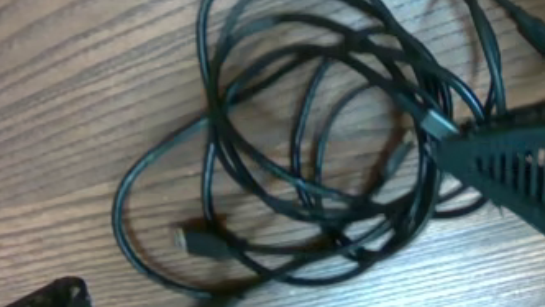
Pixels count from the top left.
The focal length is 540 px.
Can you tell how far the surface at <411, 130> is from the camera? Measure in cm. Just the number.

27.7

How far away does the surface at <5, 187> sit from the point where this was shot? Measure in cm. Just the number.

30.7

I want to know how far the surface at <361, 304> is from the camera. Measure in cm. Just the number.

30.4

